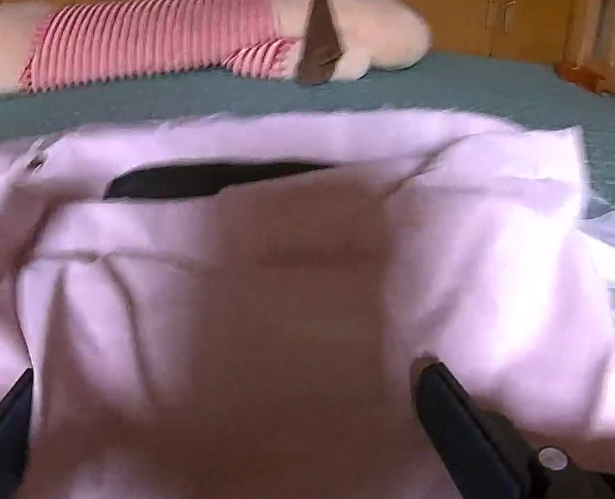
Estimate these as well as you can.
(1) I'm checking: the spot at 429,394 further than 20 centimetres from the camera?
Solution: nope
(2) Which is nearer in depth, the red-striped shirt at 161,36 or the spot at 576,73?
Solution: the red-striped shirt at 161,36
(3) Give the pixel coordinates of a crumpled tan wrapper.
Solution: I don't see a crumpled tan wrapper.
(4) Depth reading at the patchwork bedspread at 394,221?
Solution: I can't tell, because I don't see any patchwork bedspread.
